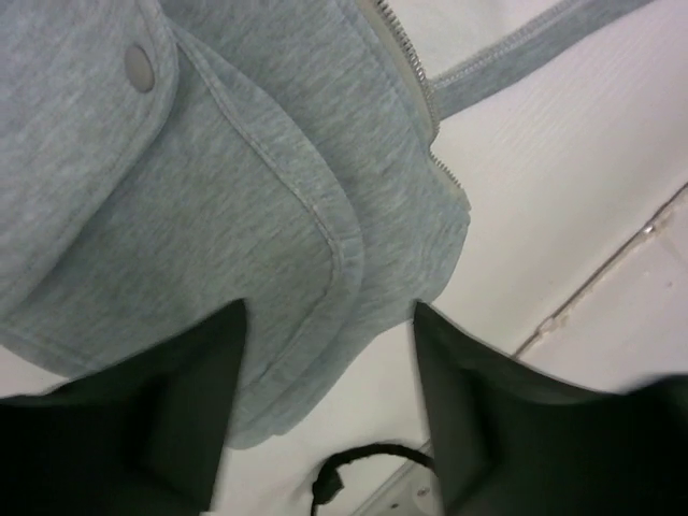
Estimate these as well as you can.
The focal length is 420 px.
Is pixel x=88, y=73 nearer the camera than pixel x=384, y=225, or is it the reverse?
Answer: Pixel x=88, y=73.
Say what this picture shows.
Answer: Two dark gripper fingers are in front of a grey fabric bag with a snap, a zipper and a strap, lying on a pale surface near a black cable.
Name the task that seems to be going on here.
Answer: Handling a fabric bag
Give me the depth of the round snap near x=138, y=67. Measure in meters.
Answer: ~0.157m.
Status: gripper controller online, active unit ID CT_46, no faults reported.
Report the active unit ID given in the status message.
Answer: CT_46
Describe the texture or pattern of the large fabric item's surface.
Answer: It has a mottled, heathered grey look with visible lines of stitching.
